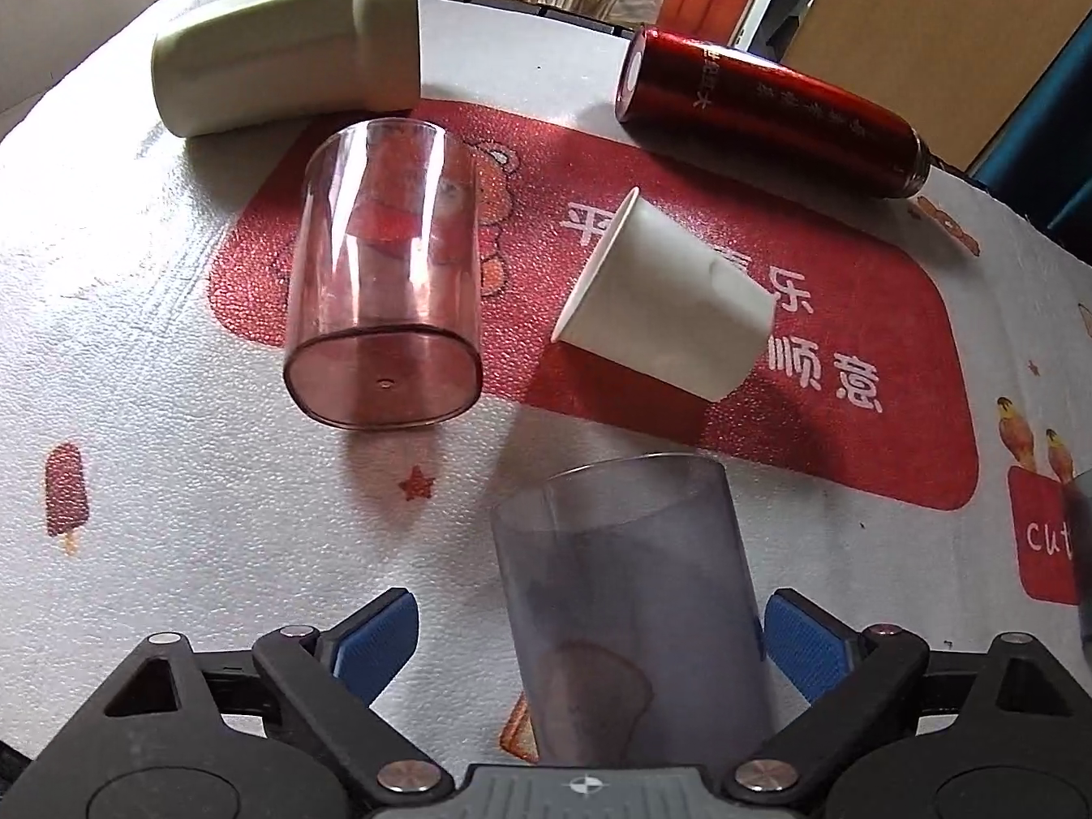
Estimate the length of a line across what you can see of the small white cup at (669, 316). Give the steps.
Real size: about 5.1 cm
Edge pixels: (638, 371), (709, 247)
Size in pixels = sqrt((709 - 638)^2 + (371 - 247)^2) = 143 px
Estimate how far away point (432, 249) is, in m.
0.167
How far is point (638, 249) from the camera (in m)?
0.185
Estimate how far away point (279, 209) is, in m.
0.230
